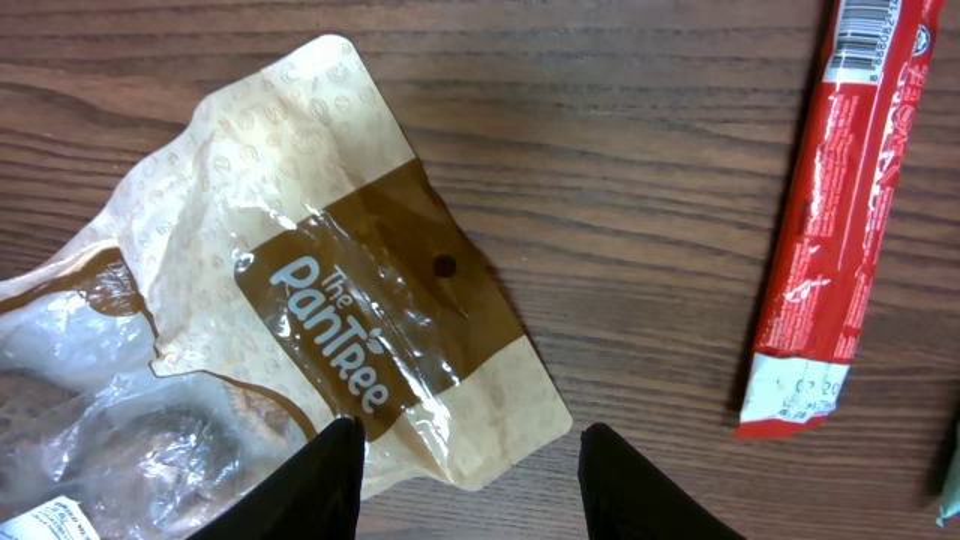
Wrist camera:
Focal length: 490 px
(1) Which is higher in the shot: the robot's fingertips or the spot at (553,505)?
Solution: The robot's fingertips are higher in the shot.
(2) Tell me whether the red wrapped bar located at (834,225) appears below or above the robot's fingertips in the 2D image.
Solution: The red wrapped bar located at (834,225) appears above the robot's fingertips in the 2D image.
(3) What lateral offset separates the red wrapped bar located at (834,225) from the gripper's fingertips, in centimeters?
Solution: That's 10.5 centimeters right.
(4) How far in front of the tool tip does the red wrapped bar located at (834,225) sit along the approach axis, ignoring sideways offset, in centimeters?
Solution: 6.3 centimeters more.
